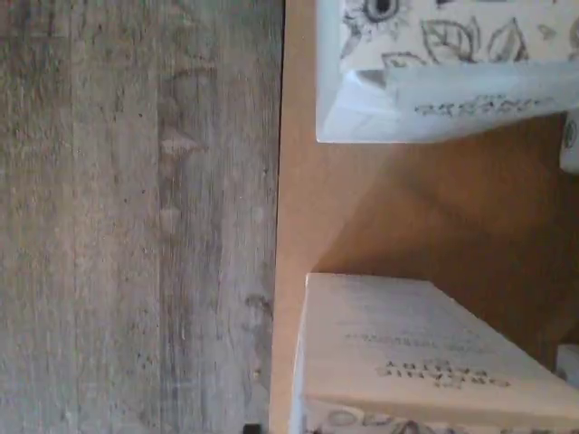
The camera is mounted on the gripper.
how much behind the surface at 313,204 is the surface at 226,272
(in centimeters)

7.3 cm.

